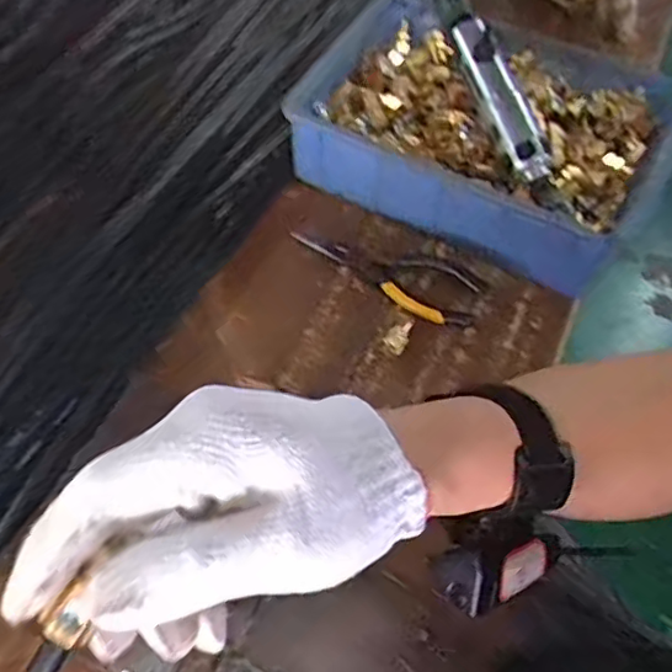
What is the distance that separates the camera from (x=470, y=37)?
0.560 meters

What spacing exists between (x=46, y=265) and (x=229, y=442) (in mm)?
400

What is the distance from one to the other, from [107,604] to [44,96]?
59.5 cm

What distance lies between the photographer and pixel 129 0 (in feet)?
2.402

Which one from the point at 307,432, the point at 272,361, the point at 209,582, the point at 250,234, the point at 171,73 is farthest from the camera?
the point at 171,73

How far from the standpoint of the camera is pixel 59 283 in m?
0.560

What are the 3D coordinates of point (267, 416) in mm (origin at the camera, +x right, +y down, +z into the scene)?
(-24, 29, 250)

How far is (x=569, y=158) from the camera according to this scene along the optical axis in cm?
59.3

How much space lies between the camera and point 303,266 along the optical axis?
0.594 m

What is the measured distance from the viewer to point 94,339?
0.530 m

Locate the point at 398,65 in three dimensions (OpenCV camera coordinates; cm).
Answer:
(5.5, -23.7, 61.3)

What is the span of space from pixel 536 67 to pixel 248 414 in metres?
0.507

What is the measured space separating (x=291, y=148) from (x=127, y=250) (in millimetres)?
166

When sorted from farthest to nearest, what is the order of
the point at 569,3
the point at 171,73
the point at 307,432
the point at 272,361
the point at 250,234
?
the point at 569,3 > the point at 171,73 > the point at 250,234 > the point at 272,361 > the point at 307,432

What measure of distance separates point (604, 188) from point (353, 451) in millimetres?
395

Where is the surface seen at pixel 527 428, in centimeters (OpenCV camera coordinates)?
(9.0, 4.4, 32.8)

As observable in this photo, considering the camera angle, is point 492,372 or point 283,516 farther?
point 492,372

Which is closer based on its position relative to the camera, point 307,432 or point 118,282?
point 307,432

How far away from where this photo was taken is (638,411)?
1.299 feet

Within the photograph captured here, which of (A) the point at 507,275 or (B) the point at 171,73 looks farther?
(B) the point at 171,73

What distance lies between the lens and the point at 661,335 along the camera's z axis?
168.9 centimetres

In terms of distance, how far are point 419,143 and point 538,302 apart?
167 millimetres

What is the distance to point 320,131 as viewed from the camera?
0.566 metres
